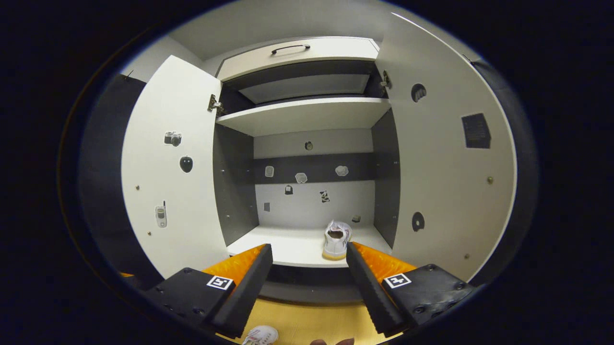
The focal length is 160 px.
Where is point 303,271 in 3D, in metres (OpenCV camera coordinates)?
(-0.015, 0.388, 0.456)

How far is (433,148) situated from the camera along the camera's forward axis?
0.528 feet

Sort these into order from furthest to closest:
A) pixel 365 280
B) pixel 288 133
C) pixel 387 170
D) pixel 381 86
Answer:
pixel 288 133, pixel 387 170, pixel 381 86, pixel 365 280

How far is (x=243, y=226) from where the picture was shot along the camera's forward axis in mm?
509

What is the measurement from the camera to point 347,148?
0.592 m

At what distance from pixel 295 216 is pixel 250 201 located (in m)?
0.203

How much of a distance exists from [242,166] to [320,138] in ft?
1.100

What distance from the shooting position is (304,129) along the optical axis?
570 mm

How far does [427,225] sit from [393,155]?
9.05 inches

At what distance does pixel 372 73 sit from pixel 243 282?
1.881ft

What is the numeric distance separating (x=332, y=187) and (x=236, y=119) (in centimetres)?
44.4

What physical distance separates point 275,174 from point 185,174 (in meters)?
0.401

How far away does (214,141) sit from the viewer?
0.369 m

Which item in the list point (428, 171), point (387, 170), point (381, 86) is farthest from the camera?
point (387, 170)

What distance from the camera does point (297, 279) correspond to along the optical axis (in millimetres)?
450

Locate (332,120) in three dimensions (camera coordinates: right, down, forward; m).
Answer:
(0.079, -0.208, 0.472)

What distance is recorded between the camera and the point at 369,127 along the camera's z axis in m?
0.542

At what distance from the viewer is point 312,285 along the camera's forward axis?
41.7 centimetres

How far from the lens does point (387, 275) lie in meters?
0.070

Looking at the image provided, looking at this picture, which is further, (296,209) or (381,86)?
(296,209)

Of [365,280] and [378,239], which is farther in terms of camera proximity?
[378,239]

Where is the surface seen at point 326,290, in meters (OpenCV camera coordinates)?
(0.062, 0.439, 0.384)

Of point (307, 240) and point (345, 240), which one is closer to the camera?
point (345, 240)
